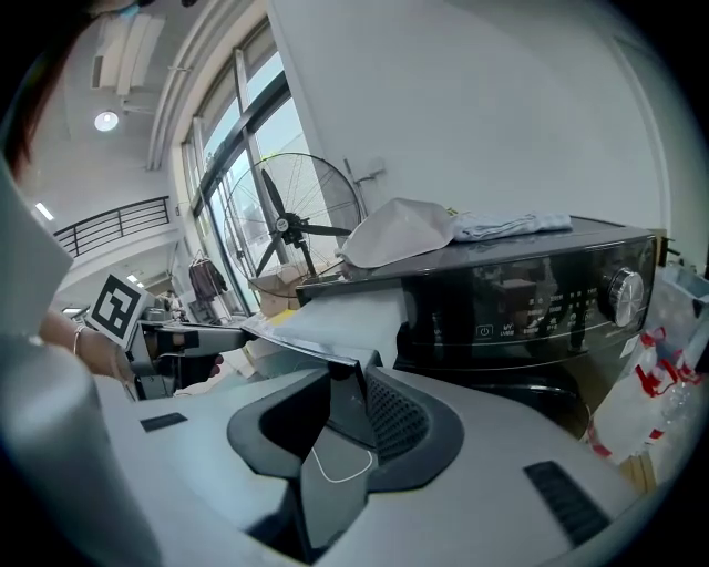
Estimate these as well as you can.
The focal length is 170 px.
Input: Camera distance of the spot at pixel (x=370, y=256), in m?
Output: 0.232 meters
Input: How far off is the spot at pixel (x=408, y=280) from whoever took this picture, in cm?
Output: 18.3 centimeters
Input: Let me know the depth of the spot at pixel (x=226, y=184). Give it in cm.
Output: 187.7 centimeters
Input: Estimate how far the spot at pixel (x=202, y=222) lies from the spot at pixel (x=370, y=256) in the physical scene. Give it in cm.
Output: 409.0 centimeters
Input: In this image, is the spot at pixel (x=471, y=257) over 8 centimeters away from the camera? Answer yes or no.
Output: Yes
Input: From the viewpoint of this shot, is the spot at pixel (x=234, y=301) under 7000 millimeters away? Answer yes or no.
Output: Yes
